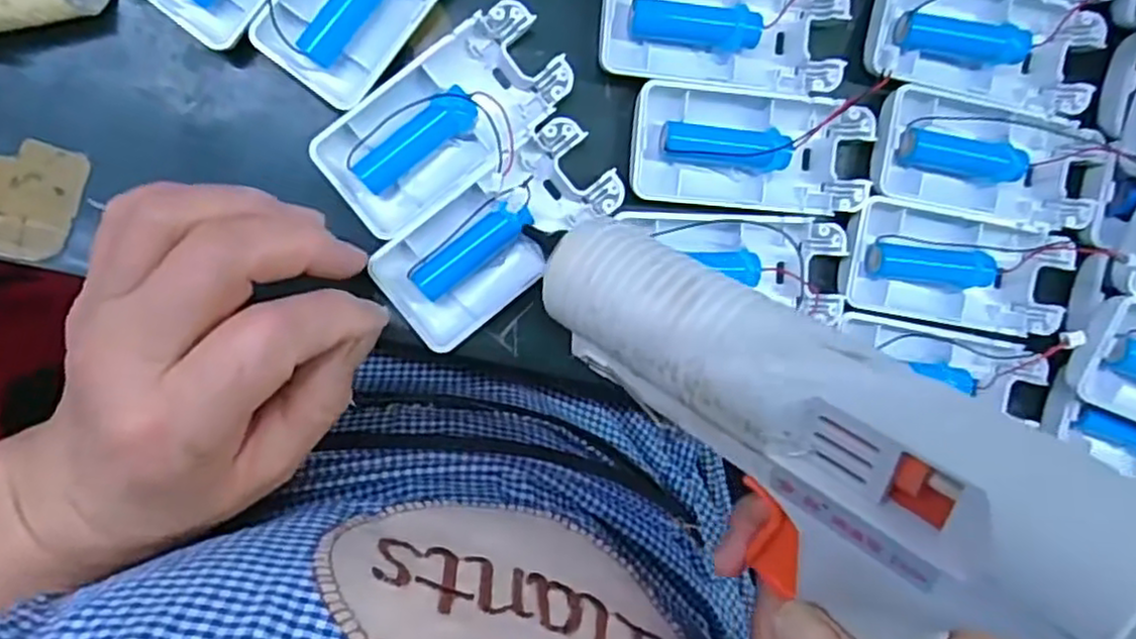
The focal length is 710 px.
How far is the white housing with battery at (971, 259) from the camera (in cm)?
28.8
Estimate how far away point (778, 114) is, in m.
0.268
